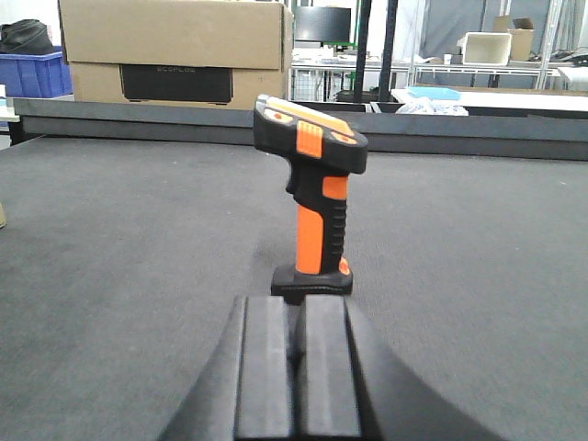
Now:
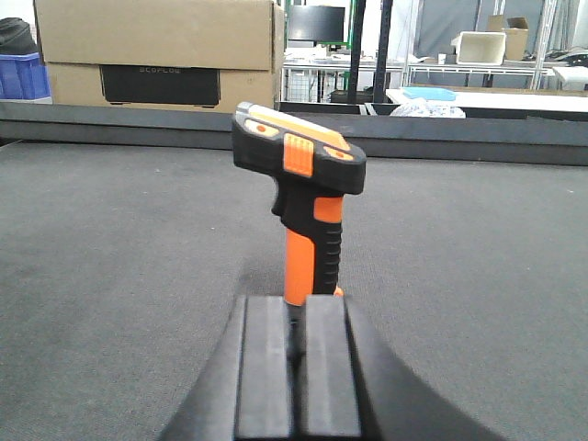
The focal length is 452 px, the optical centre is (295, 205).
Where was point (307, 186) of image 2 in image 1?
[317, 167]
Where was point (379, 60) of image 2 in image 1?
[385, 60]
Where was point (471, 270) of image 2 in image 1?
[465, 250]
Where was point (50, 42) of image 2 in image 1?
[74, 43]
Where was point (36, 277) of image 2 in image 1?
[74, 252]
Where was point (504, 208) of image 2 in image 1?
[499, 197]
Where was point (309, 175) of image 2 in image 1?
[318, 156]
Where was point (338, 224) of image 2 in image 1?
[344, 201]
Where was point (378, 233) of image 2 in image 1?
[381, 218]
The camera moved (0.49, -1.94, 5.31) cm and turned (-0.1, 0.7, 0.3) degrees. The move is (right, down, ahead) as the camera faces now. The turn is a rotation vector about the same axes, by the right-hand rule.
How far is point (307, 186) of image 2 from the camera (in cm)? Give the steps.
Match in image 1: (317, 167)
Lens distortion: small
Corrected for the turn = (317, 167) rotated by (0.1, -0.7, -0.3) degrees = (311, 166)
Disparity in y = 166 - 186 = -20 px
Pixels from centre = 166 - 205 = -39 px
Depth = (focal length * move down - pixels from centre * move ahead) / disparity = (452 * (-1.94) - (-39) * 5.31) / (-20) = (-876.88 - (-207.09)) / (-20) = -669.79 / (-20) = 33.5 cm
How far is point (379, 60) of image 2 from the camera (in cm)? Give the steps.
Match in image 1: (385, 60)
Lens distortion: small
Corrected for the turn = (385, 60) rotated by (0.1, -0.7, -0.3) degrees = (379, 59)
Disparity in y = 59 - 60 = -1 px, too small to triangulate
Depth ≈ 208.4 cm
